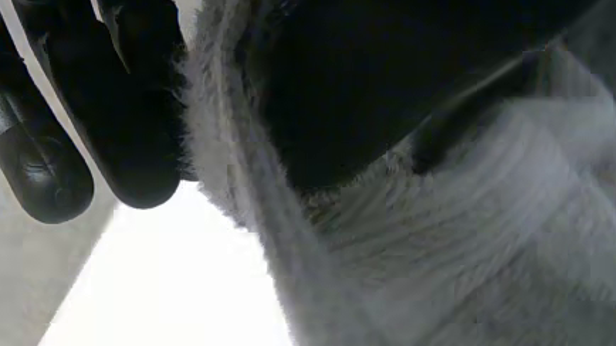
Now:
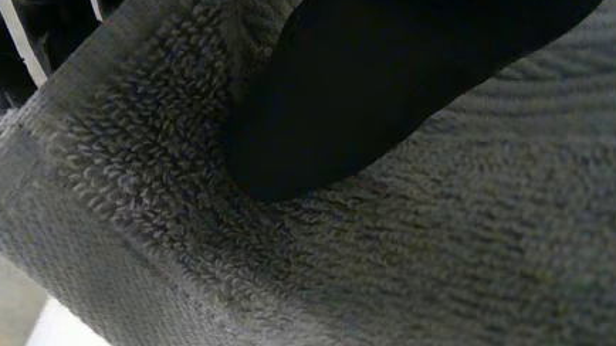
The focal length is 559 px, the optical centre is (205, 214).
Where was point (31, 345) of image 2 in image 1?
out of view
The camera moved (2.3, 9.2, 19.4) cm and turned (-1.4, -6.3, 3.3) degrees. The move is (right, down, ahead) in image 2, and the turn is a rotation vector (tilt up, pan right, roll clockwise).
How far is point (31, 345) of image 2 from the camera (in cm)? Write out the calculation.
In image 1: out of view, so can't triangulate
Estimated depth ~ 53.7 cm
